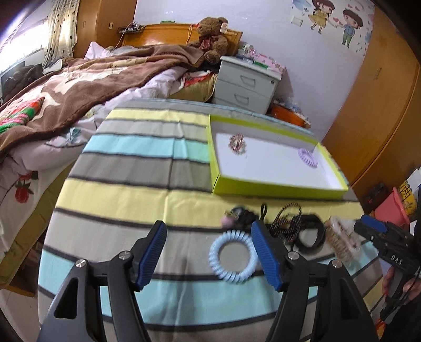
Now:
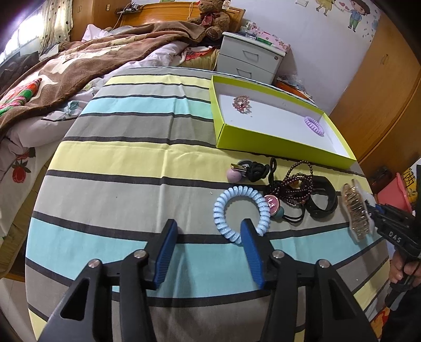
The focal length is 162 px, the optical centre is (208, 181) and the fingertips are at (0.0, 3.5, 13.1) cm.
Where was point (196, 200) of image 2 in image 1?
[194, 245]
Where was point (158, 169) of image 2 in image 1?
[159, 216]
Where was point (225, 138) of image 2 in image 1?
[220, 187]
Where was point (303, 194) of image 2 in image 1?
[292, 233]
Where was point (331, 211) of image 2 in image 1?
[320, 244]
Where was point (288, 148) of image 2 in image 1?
[279, 191]
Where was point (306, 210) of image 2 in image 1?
[295, 246]
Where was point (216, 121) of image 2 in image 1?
[213, 165]
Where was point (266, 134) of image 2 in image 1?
[258, 182]
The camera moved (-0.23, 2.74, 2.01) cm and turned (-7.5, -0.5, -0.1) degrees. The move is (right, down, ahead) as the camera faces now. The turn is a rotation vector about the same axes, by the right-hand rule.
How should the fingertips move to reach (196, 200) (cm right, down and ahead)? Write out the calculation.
Same point in image 1: (194, 245)
Lens distortion: too large to triangulate
Estimated depth ≈ 14.3 cm
Right of the camera = (x - centre x) · depth / focal length = (196 - 208) · 14.3 / 162 = -1.1 cm
Down from the camera = (y - centre y) · depth / focal length = (200 - 181) · 14.3 / 162 = 1.7 cm
Offset = (right, down, depth) - fingertips = (-1.1, 1.7, 14.3) - (0.0, 3.5, 13.1) = (-1.1, -1.8, 1.2) cm
Would the fingertips close on that exact spot? no
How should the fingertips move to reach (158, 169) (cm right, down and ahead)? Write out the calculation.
Same point in image 1: (159, 216)
Lens distortion: too large to triangulate
Estimated depth ≈ 15.1 cm
Right of the camera = (x - centre x) · depth / focal length = (158 - 208) · 15.1 / 162 = -4.7 cm
Down from the camera = (y - centre y) · depth / focal length = (169 - 181) · 15.1 / 162 = -1.1 cm
Offset = (right, down, depth) - fingertips = (-4.7, -1.1, 15.1) - (0.0, 3.5, 13.1) = (-4.7, -4.6, 2.0) cm
Would the fingertips close on that exact spot? no
